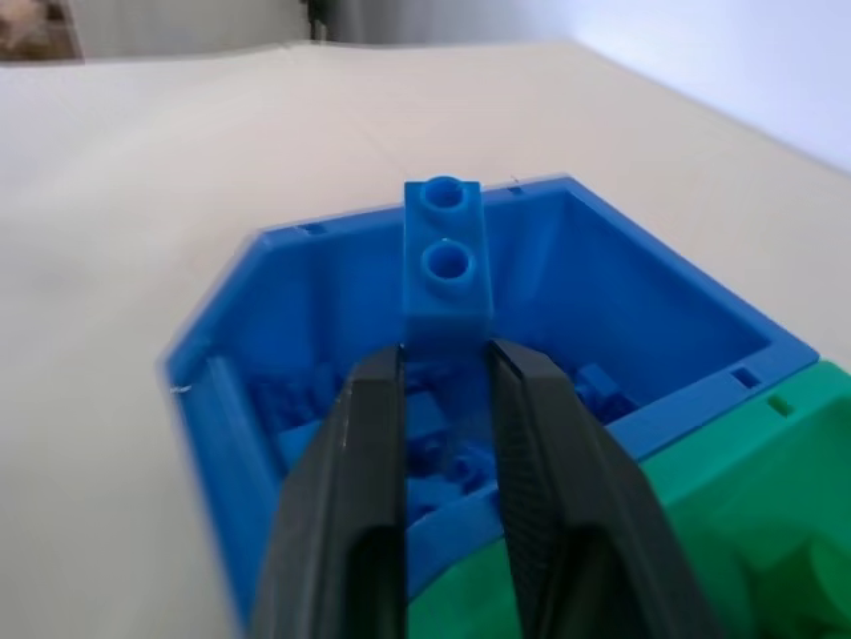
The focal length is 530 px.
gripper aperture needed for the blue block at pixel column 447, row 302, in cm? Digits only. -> 1.6
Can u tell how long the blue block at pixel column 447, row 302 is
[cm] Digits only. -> 3.9
